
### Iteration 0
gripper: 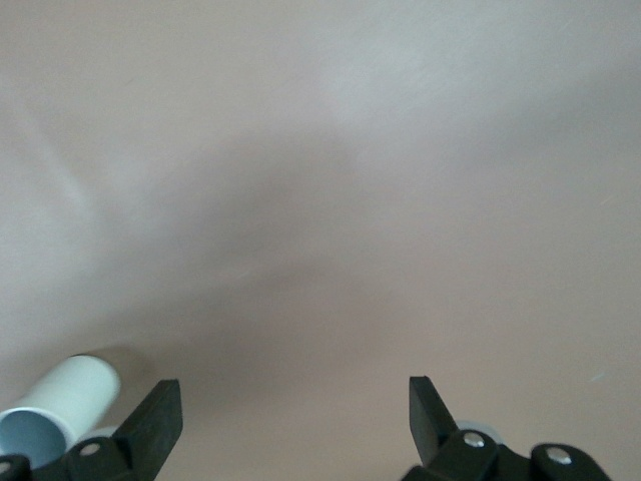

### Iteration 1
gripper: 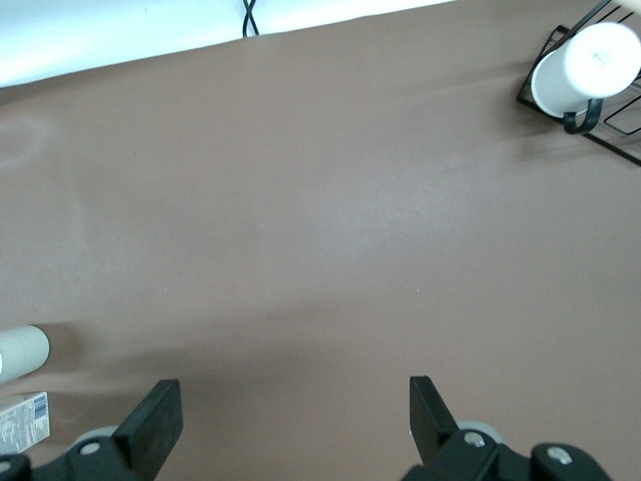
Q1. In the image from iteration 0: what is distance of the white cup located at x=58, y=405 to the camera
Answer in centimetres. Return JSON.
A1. {"result_cm": 38.5}

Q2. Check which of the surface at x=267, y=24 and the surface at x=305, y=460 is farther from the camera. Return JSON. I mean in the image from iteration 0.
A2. {"result": "surface at x=305, y=460"}

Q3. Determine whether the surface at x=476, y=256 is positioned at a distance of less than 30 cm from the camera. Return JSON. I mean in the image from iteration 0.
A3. {"result": false}

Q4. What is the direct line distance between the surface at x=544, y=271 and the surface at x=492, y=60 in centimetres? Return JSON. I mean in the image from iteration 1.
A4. {"result_cm": 34.0}

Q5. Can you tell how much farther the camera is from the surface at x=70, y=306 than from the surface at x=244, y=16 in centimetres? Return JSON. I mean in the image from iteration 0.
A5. {"result_cm": 9.4}

